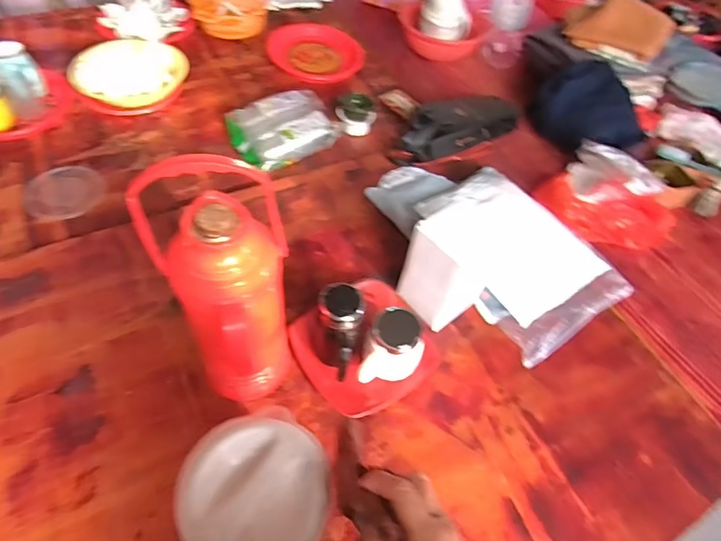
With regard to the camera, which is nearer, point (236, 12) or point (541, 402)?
point (541, 402)

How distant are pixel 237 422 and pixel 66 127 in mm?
972

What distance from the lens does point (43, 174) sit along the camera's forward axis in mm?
968

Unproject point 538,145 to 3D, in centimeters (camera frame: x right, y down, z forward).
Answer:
(44.2, -31.0, 114.3)

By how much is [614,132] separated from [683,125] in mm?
194

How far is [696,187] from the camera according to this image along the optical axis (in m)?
1.06

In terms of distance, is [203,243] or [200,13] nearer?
[203,243]

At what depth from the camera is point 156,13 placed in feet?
4.22

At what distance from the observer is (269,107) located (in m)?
1.09

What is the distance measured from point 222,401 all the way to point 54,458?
23.6 centimetres

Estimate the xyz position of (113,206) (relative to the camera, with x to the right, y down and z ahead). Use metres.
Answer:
(-0.499, -0.130, 0.933)

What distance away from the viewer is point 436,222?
70.4 centimetres

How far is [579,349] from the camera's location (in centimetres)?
85.1

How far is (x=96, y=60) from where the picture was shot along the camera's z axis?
1.08 metres

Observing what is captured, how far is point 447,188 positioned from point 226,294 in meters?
0.62

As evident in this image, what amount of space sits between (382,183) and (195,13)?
82.6 centimetres

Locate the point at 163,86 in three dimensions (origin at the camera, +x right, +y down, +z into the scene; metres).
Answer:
(-0.483, -0.451, 1.131)

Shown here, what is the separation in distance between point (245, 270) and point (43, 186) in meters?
0.70

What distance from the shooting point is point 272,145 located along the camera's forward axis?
40.85 inches

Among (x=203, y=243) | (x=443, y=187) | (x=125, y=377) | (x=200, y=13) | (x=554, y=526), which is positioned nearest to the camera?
(x=203, y=243)

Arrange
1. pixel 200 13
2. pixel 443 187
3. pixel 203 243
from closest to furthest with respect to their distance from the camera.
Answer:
pixel 203 243, pixel 443 187, pixel 200 13

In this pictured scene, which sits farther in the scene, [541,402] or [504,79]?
[504,79]

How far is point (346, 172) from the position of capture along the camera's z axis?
104.5 cm
